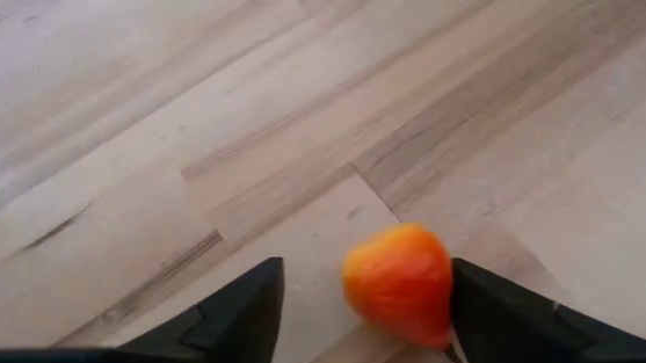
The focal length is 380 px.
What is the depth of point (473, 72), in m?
0.142
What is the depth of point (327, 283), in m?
0.121
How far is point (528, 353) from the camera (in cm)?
6.8
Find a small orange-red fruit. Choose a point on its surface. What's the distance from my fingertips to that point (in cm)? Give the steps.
Where the fingertips would meet: pixel (367, 278), depth ≈ 11.0 cm
Small orange-red fruit: pixel (403, 284), depth ≈ 9.9 cm
Ahead = object depth - fingertip depth = 9.9 - 11.0 = -1.1 cm
Right of the fingertips ≈ 0.8 cm
Down from the fingertips ≈ 0.0 cm
Distance = √(ahead² + right² + down²) = √((-1.1)² + 0.8² + 0.0²) = 1.4 cm
